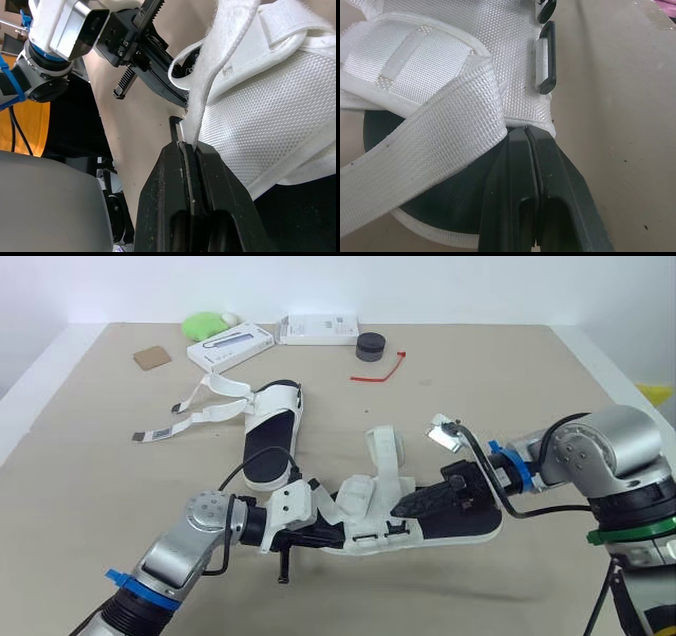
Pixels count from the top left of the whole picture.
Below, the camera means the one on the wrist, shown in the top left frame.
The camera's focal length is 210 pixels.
Operator: Please report the distance between the lens and point column 110, row 203. Measure in cm. Roughly is fine.
Robot: 35 centimeters
Operator: Please report the distance between the lens and point column 40, row 124. Measure in cm. Roughly is fine.
Robot: 64 centimeters
Operator: Please report the distance between the lens and point column 309, row 121. Measure in cm. Roughly is fine.
Robot: 9 centimeters
Operator: Please report the distance between the lens and point column 41, row 237. Measure in cm. Roughly is fine.
Robot: 22 centimeters
